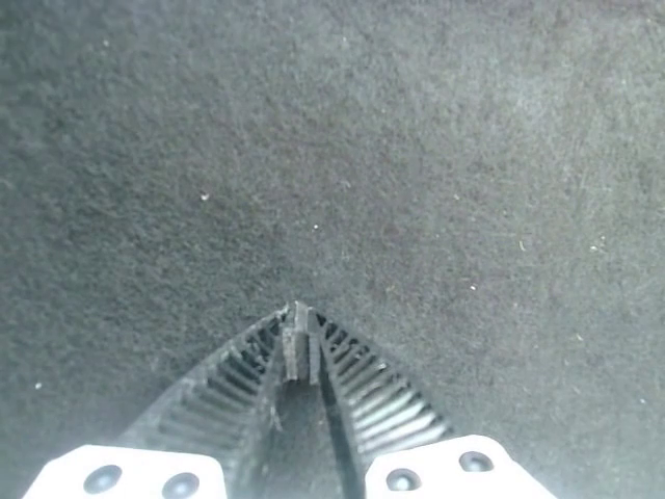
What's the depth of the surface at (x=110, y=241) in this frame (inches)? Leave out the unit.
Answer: 5
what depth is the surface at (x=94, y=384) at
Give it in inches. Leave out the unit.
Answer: 5
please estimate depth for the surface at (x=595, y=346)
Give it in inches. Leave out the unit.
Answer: 5
